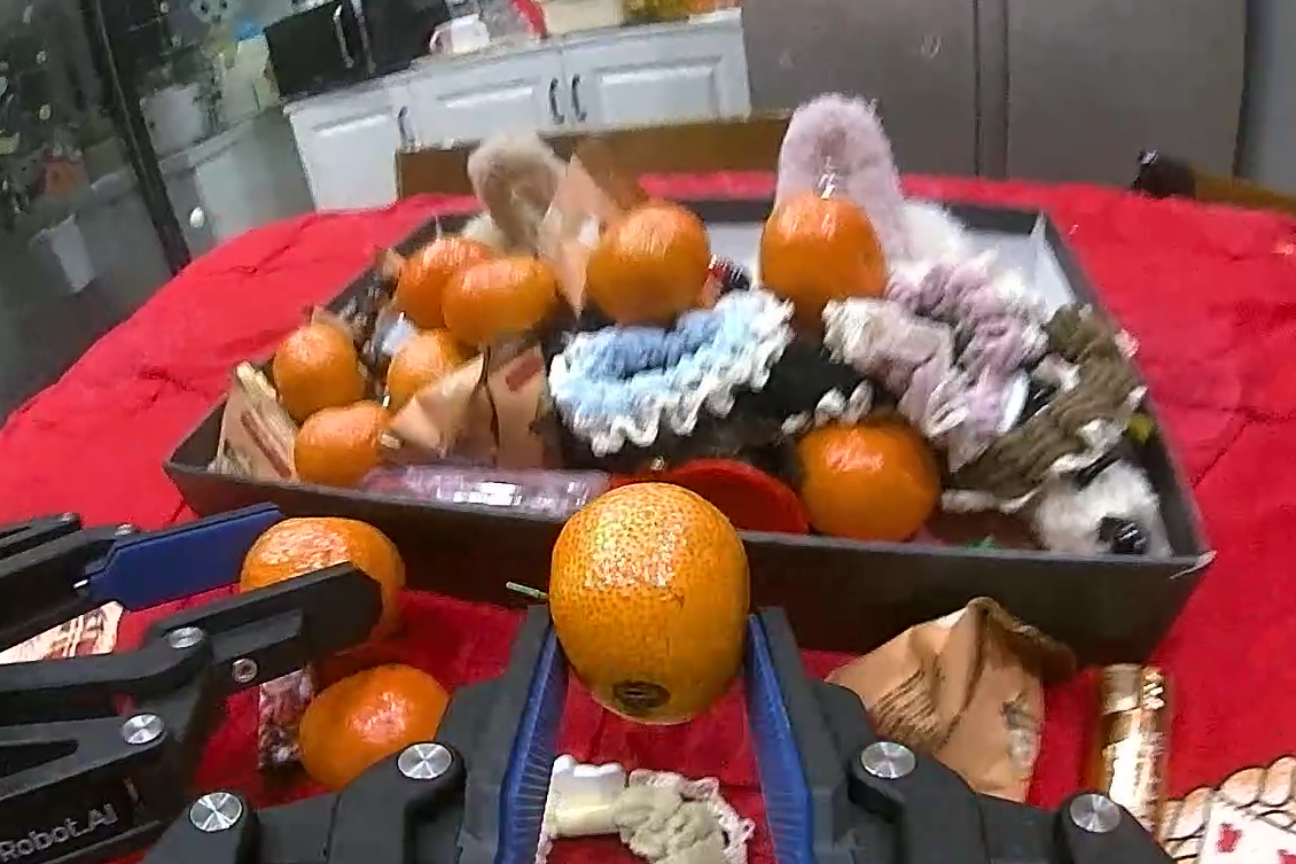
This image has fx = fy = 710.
How wide is the mandarin at 646,586 where the fingers would close on it, in centimeters? Round it.
approx. 3 cm
quick check: the mandarin at 646,586 or the black tray closer to cam?
the mandarin
Tell me the distance between the black tray at 850,597 and the mandarin at 646,586. Use centimeters. Round it.
approx. 6 cm
